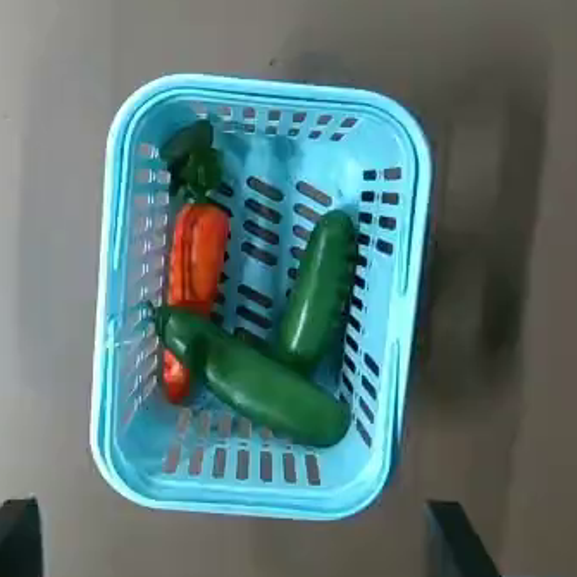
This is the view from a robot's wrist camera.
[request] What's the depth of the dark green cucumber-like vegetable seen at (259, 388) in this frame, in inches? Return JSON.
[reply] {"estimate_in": 19.6}
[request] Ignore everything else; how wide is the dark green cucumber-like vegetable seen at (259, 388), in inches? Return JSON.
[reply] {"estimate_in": 1.8}
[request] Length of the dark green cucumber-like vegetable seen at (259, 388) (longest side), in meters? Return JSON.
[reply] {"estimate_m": 0.165}
